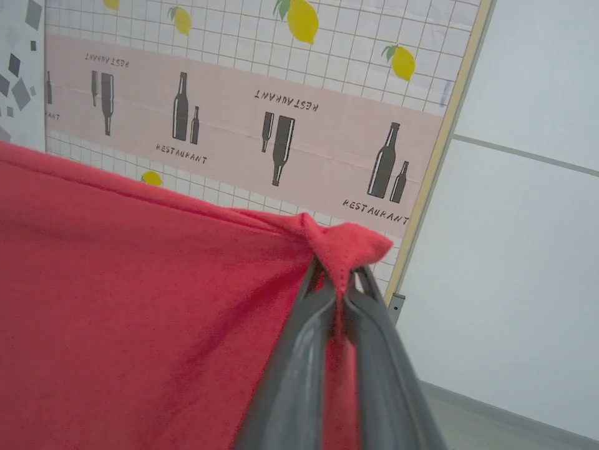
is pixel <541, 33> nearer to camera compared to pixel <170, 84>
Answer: yes
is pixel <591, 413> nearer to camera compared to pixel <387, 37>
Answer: no
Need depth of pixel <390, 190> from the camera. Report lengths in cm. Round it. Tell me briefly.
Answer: 75 cm from the camera.
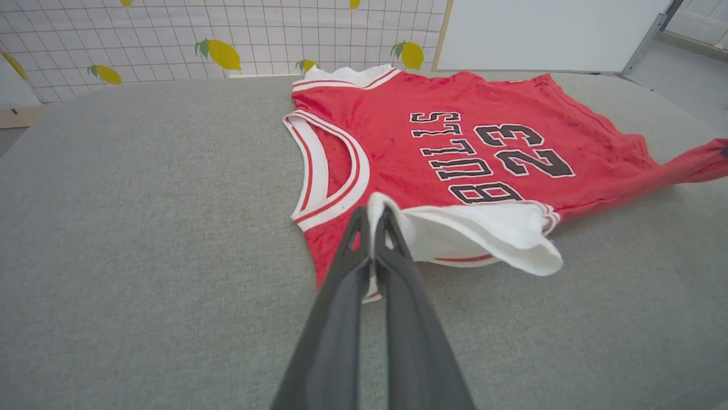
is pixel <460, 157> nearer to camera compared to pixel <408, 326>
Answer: no
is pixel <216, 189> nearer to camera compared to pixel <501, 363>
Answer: no
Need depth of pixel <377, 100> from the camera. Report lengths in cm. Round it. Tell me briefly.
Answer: 36 cm from the camera.
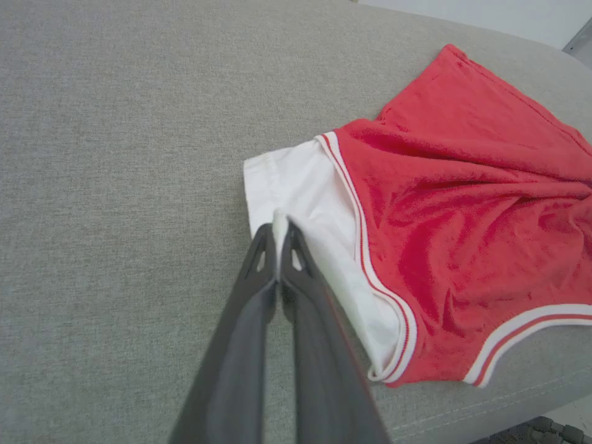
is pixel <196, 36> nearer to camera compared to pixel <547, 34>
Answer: yes
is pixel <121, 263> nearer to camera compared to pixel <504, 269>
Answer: yes
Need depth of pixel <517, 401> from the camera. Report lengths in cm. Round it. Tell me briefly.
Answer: 20 cm from the camera.
